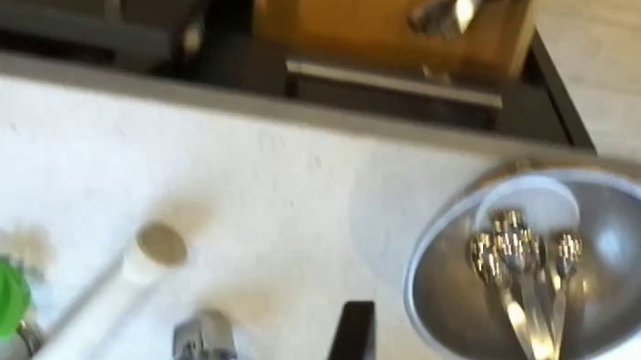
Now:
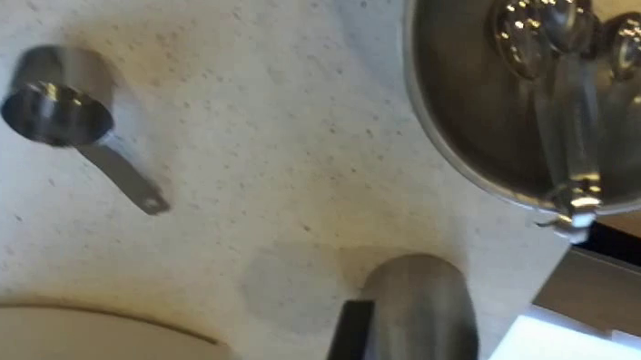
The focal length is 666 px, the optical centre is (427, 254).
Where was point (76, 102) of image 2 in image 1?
[213, 351]
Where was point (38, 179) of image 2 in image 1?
out of view
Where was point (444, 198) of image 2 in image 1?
hidden
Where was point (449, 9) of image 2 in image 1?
[439, 255]
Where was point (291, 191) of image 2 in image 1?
out of view
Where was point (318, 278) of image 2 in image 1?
out of view
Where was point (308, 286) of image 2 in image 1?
out of view
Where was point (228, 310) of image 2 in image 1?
out of view
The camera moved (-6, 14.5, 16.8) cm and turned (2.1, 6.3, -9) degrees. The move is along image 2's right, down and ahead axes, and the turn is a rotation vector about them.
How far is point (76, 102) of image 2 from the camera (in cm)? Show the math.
Same point in image 1: (213, 351)
Lens distortion: small
With the camera's turn undone = (213, 351) rotated by (-2.1, -6.3, 9) degrees = (112, 338)
Disparity in y = 338 − 102 = 236 px
Pixels from centre = 338 − 254 = 84 px
Depth = (focal length × move down − pixels from centre × move ahead) / disparity = (666 × 14.5 − 84 × 16.8) / 236 = (9657 − 1411.2) / 236 = 8245.8 / 236 = 34.9 cm
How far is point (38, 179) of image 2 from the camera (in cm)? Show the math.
Same point in image 1: out of view, so can't triangulate
Depth ≈ 41.5 cm
